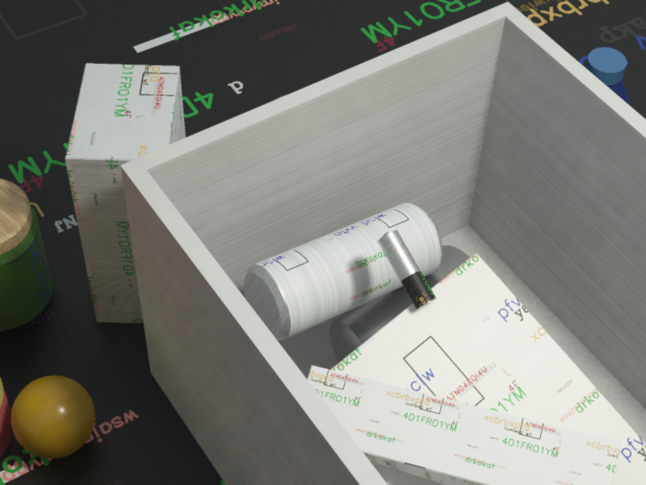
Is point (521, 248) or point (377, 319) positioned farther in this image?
point (521, 248)

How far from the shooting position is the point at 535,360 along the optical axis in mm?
748

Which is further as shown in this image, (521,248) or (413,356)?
(521,248)

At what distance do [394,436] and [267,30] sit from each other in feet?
1.82

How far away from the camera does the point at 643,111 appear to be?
42.85 inches

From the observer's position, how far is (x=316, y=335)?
913 mm

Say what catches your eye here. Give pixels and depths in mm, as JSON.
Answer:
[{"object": "battery", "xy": [406, 269], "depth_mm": 744}, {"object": "can", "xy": [338, 271], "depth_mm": 783}]

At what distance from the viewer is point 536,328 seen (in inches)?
29.72

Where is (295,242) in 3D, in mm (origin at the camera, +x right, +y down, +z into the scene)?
(-19, 0, 863)

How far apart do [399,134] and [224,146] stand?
6.02 inches

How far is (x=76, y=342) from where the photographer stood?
906 millimetres

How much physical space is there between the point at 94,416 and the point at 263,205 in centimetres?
18.8

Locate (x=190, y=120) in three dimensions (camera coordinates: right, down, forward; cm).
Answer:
(-11.7, -10.9, 106.6)

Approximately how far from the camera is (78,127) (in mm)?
801

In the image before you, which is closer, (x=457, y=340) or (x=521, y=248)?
(x=457, y=340)

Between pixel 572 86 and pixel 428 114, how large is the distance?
0.11 meters

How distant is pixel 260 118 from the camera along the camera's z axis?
75.2 cm

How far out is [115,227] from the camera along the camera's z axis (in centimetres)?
83.4
